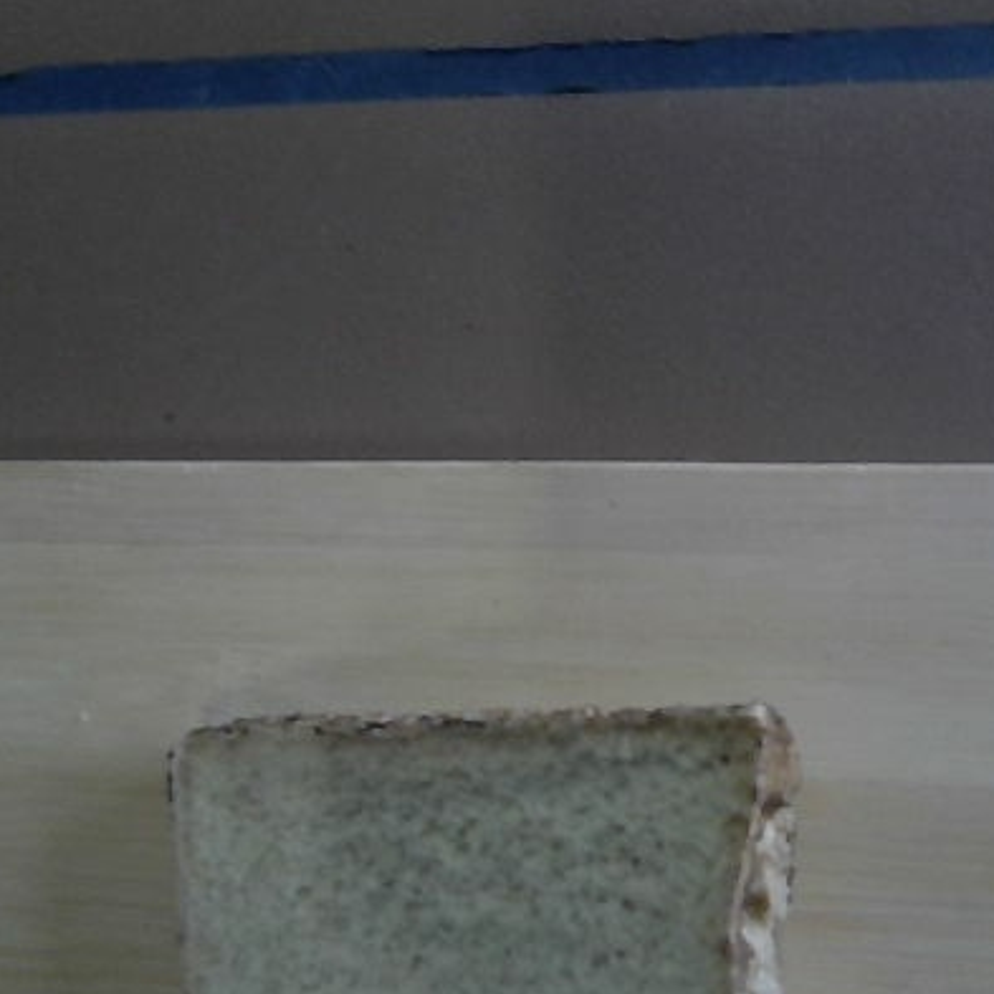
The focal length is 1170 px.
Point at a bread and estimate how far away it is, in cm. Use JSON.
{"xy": [481, 939], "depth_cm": 16.4}
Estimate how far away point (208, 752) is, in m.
0.171
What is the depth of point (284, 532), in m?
0.219
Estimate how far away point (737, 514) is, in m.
0.210
